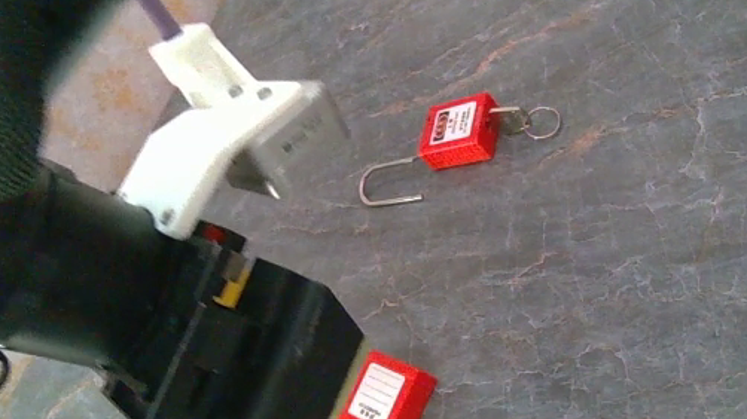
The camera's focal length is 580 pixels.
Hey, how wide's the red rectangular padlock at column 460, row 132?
5.1 cm.
